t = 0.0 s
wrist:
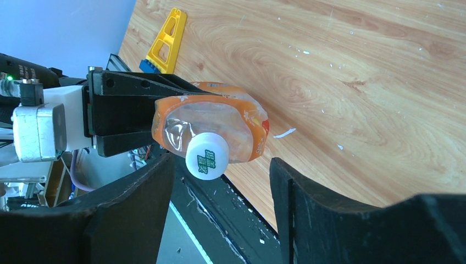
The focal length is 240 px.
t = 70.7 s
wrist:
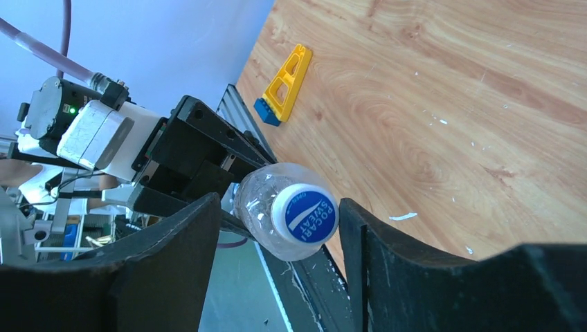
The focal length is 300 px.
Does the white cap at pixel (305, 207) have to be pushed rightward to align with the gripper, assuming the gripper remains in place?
no
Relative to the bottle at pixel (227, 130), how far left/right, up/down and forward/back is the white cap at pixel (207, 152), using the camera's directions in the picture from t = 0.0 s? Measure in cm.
1.2 cm to the left, 1.4 cm down and 3.5 cm back
